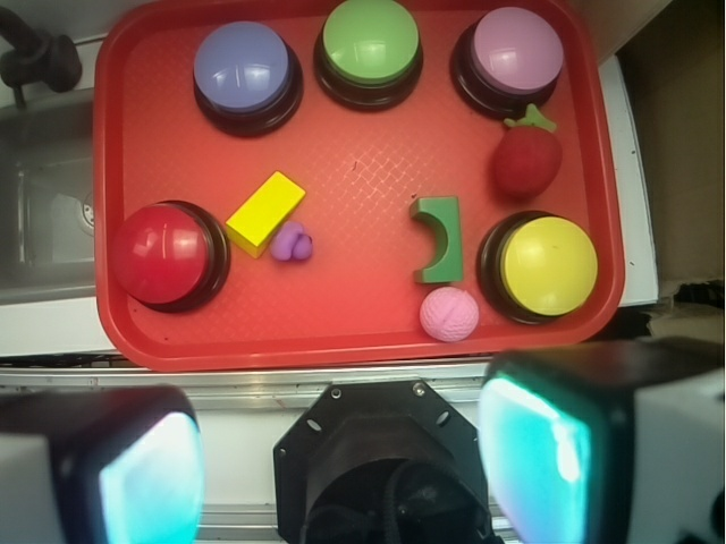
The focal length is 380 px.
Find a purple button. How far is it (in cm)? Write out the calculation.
Position in the image: (241, 62)
Endpoints: (194, 67), (288, 67)
Size in pixels = 288 − 194 = 94 px
Actual size ≈ 7.6 cm
Distance = focal length × actual size ÷ size in pixels = 380 × 7.6 ÷ 94 = 30.7 cm
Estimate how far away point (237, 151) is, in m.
0.32
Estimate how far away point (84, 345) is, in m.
0.32
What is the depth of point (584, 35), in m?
0.31
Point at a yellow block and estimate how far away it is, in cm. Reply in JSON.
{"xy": [253, 226], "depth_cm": 30.1}
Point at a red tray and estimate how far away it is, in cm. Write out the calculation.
Position in the image: (342, 308)
Endpoints: (95, 186), (613, 178)
Size in pixels = √((613 − 95)² + (186 − 178)²) = 518 px
Actual size ≈ 43.8 cm
Distance = focal length × actual size ÷ size in pixels = 380 × 43.8 ÷ 518 = 32.1 cm
